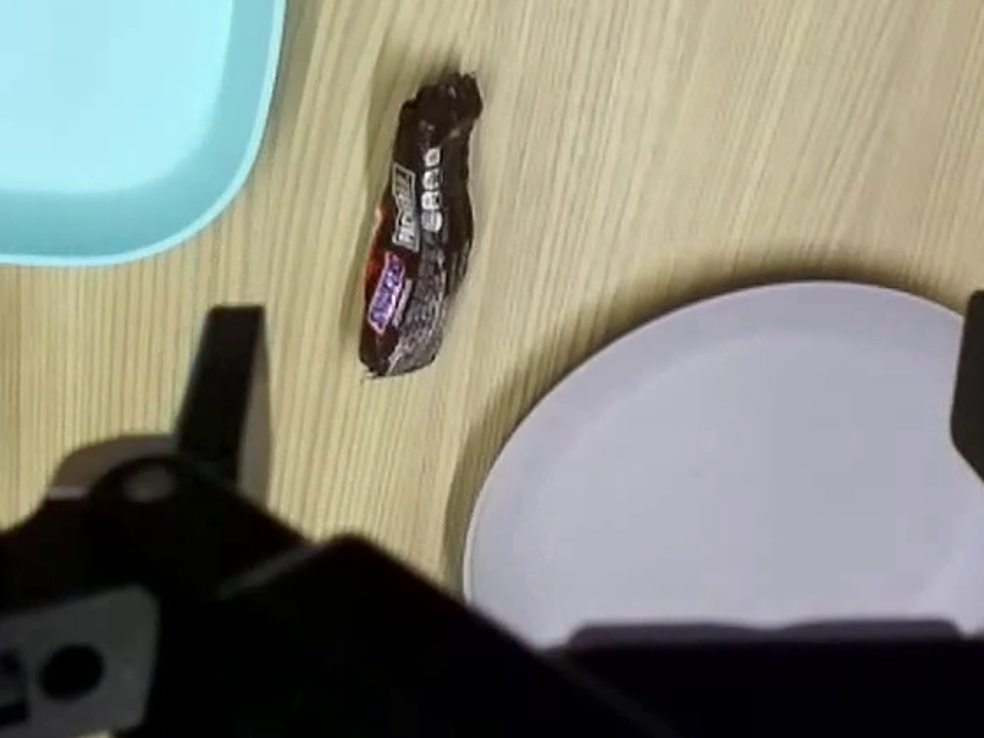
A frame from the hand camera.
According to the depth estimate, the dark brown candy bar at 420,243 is 473mm from the camera.
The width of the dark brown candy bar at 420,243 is 36mm.
